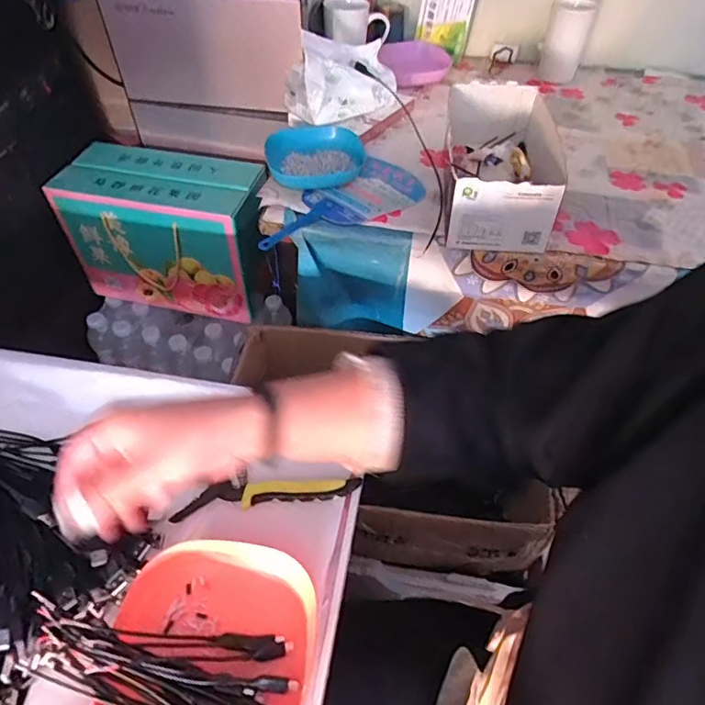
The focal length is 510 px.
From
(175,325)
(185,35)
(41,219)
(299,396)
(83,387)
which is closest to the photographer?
(299,396)

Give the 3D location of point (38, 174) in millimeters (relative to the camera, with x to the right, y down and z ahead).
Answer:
(-503, -284, 822)

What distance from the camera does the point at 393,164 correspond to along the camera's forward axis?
749mm

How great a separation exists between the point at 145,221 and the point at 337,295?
13.36 inches

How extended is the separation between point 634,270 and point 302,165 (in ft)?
1.515

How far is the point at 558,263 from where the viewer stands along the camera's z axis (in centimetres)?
63.5

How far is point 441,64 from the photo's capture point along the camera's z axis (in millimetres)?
908

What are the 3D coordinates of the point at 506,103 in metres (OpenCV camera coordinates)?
(0.216, -0.350, 0.722)

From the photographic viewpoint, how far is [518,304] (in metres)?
0.701

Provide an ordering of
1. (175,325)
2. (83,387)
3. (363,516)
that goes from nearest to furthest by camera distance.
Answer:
(83,387) < (363,516) < (175,325)

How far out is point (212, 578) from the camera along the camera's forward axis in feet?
1.312

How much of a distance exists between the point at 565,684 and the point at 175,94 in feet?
3.004

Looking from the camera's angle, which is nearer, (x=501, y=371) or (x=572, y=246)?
(x=501, y=371)

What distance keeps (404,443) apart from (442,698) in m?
0.205

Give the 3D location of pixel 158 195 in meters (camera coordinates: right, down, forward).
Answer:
(-0.314, -0.253, 0.831)

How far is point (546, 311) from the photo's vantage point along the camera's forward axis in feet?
2.305

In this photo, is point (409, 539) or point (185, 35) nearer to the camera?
point (409, 539)

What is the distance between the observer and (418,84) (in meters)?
0.907

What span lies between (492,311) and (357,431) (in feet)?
1.383

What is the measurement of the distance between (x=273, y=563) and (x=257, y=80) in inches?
27.66

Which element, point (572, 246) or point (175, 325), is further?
point (175, 325)

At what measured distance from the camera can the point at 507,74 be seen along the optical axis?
95.8 centimetres

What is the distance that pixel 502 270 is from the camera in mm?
657
